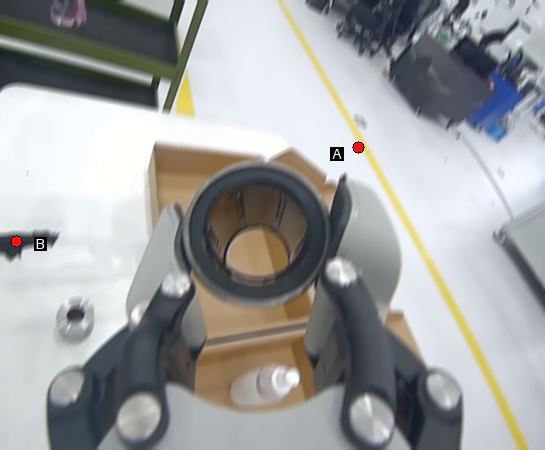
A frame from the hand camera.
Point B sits 1 foot from the camera.
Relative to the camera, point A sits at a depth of 7 feet.
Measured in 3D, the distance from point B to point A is 7 feet.
